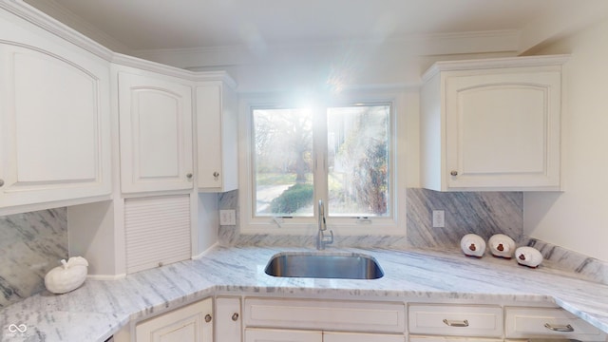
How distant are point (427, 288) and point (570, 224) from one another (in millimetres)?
942

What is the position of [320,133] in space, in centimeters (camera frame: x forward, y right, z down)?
(197, 13, -29)

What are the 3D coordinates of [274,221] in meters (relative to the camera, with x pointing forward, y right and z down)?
(1.98, -0.24, 0.40)

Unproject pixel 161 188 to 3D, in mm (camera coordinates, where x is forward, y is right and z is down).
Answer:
(1461, -829, 102)

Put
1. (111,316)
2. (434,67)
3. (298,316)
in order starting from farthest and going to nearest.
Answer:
(434,67) → (298,316) → (111,316)

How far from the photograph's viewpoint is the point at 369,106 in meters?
1.96

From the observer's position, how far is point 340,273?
1.78 metres

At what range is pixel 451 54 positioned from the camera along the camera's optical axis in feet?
5.73

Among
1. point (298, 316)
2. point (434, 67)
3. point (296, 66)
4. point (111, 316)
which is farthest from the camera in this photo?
point (296, 66)

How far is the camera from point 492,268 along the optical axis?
57.6 inches

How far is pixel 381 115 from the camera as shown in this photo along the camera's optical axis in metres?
1.95

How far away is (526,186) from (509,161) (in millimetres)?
177

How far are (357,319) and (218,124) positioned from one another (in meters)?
1.38

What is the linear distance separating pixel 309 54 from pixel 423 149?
3.52 ft

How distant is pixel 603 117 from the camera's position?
1246 millimetres

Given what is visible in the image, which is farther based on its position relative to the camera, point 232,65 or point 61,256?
point 232,65

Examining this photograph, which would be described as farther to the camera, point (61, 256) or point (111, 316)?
point (61, 256)

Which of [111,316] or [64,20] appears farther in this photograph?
[64,20]

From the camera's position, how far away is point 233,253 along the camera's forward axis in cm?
178

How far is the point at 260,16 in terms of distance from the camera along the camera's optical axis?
148 cm

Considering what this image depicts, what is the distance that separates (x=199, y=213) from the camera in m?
1.69

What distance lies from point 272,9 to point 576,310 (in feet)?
6.62

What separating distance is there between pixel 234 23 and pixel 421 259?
6.20 ft
